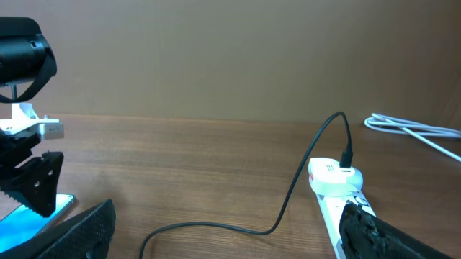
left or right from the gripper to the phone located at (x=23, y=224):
left
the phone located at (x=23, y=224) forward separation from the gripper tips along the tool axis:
155 millimetres
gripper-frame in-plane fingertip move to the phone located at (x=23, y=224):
left 275 millimetres, down 174 millimetres
